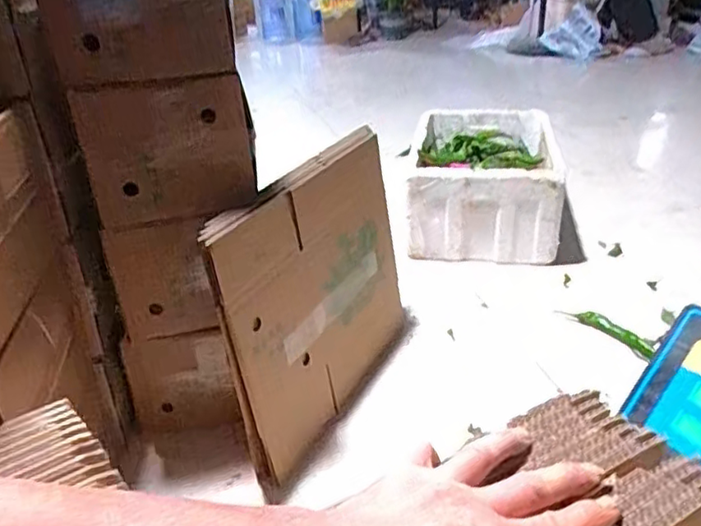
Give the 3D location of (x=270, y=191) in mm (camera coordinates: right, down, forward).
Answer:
(-108, -96, 854)

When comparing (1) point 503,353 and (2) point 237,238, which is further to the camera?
(1) point 503,353

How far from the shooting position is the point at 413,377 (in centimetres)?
114.7

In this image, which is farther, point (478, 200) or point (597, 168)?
point (597, 168)

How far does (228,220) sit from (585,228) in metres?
1.052

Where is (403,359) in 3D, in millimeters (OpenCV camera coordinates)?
(100, 182, 1183)

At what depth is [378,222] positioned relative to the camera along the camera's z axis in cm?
110.2

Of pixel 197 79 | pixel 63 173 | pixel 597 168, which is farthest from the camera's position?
pixel 597 168

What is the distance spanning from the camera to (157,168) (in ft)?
2.706

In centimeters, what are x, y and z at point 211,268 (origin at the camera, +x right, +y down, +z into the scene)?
(-16.9, 0.7, 76.6)

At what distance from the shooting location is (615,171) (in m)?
1.922

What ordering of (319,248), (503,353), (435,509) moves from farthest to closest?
(503,353), (319,248), (435,509)

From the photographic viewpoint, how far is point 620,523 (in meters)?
0.339

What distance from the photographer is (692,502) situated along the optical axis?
35.3cm

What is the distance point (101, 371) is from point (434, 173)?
0.806 meters

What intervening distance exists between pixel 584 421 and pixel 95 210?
0.746 metres

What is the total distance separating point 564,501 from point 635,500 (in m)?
0.049

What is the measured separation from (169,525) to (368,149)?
2.830 feet

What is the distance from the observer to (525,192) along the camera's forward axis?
1.323 metres

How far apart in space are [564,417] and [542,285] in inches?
38.16

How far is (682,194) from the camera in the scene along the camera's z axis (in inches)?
67.05

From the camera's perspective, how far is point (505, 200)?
4.442 feet

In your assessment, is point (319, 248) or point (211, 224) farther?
point (319, 248)
